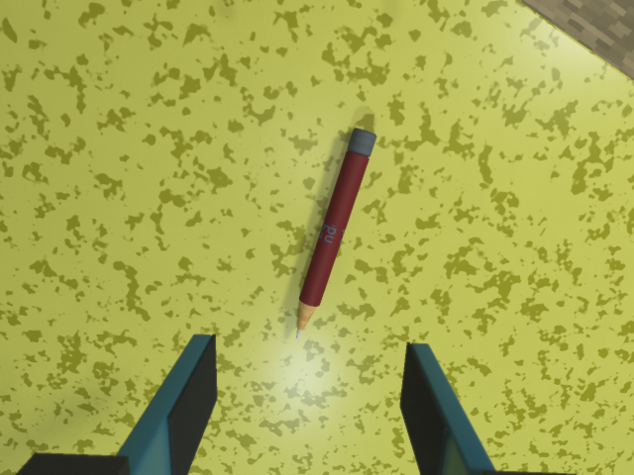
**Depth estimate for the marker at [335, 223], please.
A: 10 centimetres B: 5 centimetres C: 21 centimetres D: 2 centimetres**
C

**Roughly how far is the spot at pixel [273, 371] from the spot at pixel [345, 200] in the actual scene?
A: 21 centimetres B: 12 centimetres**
B

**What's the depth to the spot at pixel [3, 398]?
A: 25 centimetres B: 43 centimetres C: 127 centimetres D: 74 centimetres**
A

